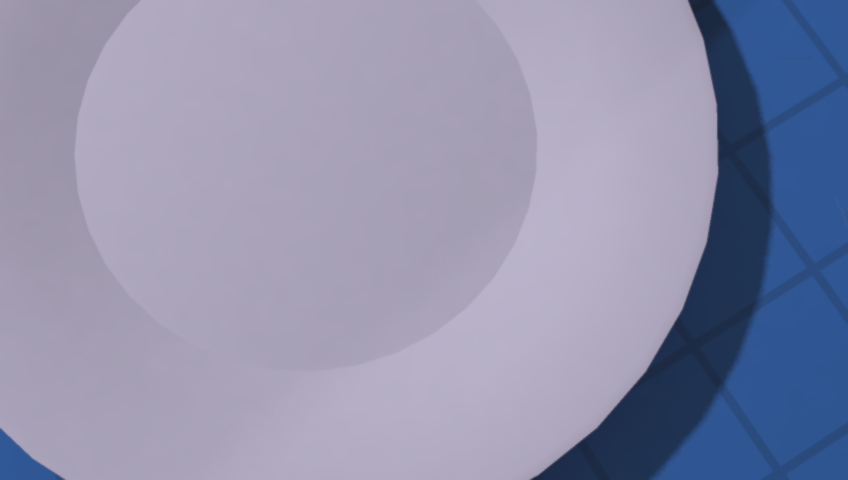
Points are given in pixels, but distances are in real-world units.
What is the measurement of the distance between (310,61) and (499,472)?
0.136 m

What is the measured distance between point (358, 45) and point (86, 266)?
10.4 cm

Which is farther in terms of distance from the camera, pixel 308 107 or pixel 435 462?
pixel 308 107

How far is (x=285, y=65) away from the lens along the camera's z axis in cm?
47.8

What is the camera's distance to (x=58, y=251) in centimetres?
45.9

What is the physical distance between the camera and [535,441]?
1.429 feet

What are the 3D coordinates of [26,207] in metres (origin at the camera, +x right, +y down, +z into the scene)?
(-0.114, -0.009, 0.460)

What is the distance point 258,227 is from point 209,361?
1.64 inches

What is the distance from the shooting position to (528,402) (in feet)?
1.449

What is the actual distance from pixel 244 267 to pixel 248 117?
0.150ft

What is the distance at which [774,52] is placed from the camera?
486mm

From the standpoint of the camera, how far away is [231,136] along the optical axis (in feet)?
1.549

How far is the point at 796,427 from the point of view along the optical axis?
457mm

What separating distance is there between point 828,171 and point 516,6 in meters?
0.105

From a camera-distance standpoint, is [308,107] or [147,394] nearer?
[147,394]

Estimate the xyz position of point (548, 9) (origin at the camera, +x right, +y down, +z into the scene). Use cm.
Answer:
(3.7, -6.9, 47.9)

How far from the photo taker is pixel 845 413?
1.503ft

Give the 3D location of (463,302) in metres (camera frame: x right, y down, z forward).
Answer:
(0.011, 0.018, 0.460)

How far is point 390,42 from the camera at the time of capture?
48.1cm

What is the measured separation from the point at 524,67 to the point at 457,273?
6.7 centimetres
